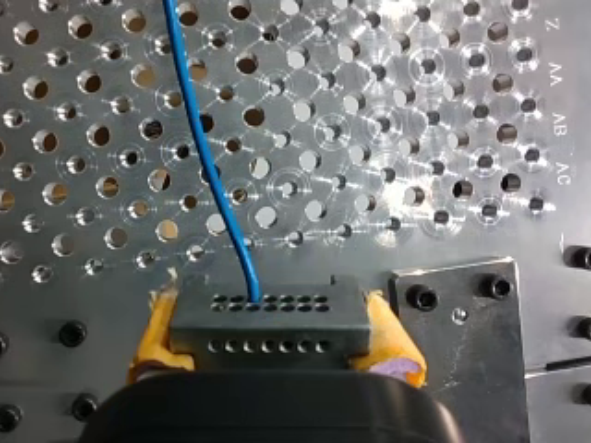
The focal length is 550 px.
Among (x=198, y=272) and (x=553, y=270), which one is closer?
(x=198, y=272)

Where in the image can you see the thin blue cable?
(207, 152)

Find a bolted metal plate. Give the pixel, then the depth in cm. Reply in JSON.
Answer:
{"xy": [458, 333], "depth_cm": 23.1}

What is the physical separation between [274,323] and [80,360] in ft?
0.451

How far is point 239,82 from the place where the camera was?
21.5 cm

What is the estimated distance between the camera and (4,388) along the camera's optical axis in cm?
21.2

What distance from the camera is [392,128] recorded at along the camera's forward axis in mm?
225

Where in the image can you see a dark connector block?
(266,318)

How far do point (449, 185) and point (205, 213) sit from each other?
0.325ft

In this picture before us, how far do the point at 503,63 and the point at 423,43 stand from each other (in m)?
0.033

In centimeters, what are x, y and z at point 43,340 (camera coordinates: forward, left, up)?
(21.3, 9.9, -4.7)

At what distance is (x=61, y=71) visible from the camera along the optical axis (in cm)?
20.6

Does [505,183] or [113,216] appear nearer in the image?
[113,216]

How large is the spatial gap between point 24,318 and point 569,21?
0.246 meters

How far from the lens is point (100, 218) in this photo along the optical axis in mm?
212

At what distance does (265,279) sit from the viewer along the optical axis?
223 mm

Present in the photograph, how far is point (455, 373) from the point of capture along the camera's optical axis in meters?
0.233

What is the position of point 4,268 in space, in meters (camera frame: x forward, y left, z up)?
(0.209, 0.112, -0.018)

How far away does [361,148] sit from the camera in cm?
22.4
